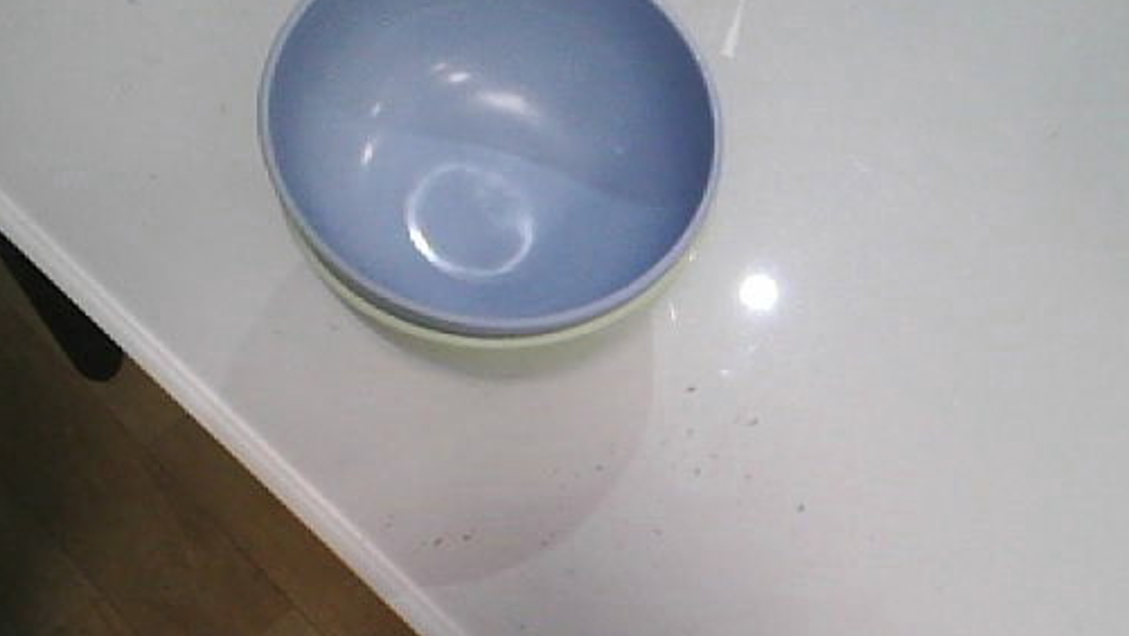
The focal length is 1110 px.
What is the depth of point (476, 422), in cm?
36.3
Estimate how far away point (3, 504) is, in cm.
122.6
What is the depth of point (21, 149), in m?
0.403
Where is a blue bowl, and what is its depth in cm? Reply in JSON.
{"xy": [490, 120], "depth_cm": 37.9}
